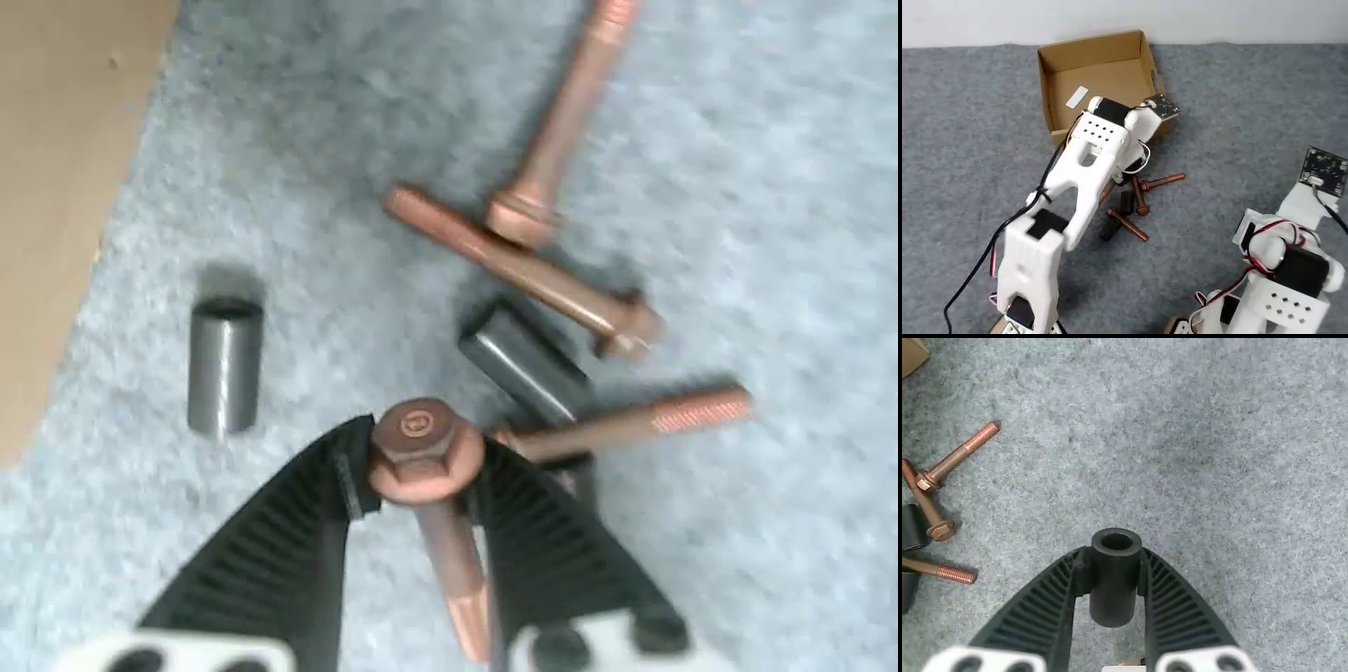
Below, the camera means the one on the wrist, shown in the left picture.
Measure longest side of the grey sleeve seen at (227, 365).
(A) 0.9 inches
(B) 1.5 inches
(B)
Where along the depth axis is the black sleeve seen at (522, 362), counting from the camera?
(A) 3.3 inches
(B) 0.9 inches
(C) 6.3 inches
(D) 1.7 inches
(C)
